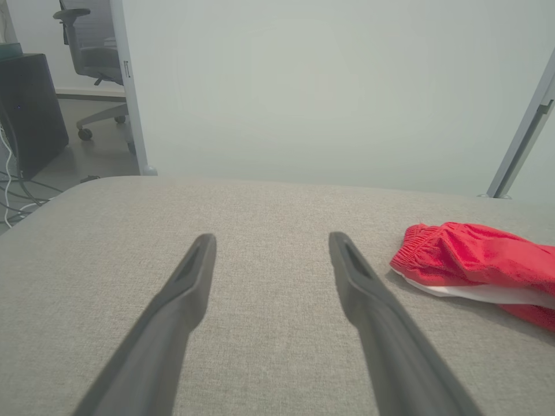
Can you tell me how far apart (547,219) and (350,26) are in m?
0.521

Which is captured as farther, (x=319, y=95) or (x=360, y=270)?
(x=319, y=95)

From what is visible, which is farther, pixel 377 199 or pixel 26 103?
pixel 26 103

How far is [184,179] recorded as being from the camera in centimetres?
48.9

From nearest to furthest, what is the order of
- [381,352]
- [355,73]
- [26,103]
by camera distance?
[381,352], [355,73], [26,103]

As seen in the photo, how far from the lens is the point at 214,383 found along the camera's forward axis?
0.610 feet

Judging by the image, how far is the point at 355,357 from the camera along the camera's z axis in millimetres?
205

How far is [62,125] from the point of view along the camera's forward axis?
155.3cm

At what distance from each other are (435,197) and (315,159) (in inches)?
14.69

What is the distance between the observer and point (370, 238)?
0.333 meters

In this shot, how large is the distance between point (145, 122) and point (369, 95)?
1.869 ft

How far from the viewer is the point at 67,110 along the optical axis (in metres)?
2.255

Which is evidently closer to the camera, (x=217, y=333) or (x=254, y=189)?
(x=217, y=333)

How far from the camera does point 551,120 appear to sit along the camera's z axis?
69.9cm

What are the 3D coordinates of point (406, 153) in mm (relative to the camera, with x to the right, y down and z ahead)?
(341, -144, 759)

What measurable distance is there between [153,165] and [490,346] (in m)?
0.829

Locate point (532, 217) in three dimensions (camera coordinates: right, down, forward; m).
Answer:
(0.383, 0.014, 0.415)

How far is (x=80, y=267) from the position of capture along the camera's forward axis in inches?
10.76

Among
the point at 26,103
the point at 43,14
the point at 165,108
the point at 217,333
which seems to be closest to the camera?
the point at 217,333

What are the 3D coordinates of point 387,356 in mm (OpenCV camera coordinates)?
(24, 32, 60)

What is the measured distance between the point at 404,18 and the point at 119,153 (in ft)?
5.118

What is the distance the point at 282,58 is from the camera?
658 millimetres

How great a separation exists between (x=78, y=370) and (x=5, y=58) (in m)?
1.514
